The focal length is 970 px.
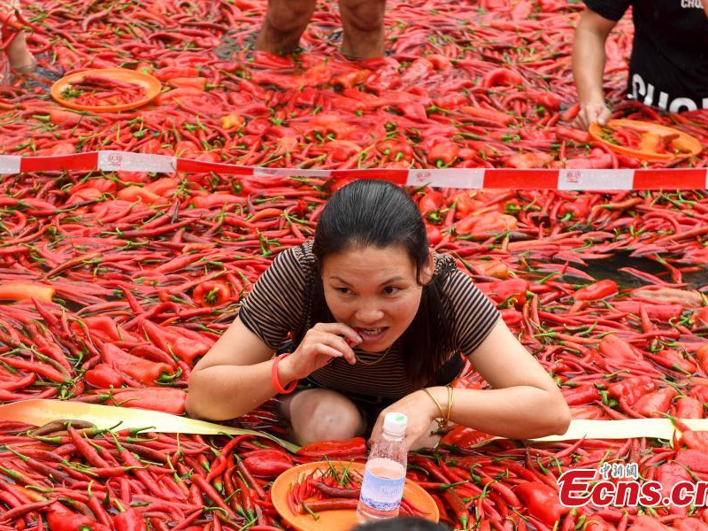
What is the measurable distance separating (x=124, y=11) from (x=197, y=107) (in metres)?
1.77

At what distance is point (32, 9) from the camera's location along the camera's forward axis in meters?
6.77

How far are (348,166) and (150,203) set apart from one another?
1046mm

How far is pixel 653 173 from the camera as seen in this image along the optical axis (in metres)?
5.04

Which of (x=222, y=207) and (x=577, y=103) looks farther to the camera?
(x=577, y=103)

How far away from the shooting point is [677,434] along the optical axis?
10.3 ft

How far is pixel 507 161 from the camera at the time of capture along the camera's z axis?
203 inches

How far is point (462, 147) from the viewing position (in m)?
5.34

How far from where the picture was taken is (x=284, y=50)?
6333 mm

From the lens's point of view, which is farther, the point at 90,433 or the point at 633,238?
the point at 633,238

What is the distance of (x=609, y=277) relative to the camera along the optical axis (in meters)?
4.27

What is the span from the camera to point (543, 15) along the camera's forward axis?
24.6 ft

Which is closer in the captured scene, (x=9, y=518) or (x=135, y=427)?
(x=9, y=518)

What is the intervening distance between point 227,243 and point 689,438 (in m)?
2.09

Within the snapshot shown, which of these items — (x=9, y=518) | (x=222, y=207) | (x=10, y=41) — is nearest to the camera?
(x=9, y=518)

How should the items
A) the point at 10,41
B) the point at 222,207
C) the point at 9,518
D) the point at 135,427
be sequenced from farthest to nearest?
the point at 10,41 > the point at 222,207 > the point at 135,427 > the point at 9,518

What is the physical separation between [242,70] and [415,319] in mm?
3730

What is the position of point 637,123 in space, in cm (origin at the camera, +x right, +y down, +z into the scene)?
(161, -80, 555)

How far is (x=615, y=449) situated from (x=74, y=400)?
5.62ft

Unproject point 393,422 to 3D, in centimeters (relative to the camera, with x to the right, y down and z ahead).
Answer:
(9, 38, 235)

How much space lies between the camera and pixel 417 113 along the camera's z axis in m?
5.62

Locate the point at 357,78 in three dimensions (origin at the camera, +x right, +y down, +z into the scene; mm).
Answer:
(19, -1156, 6017)

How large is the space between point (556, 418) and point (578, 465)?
0.32 m
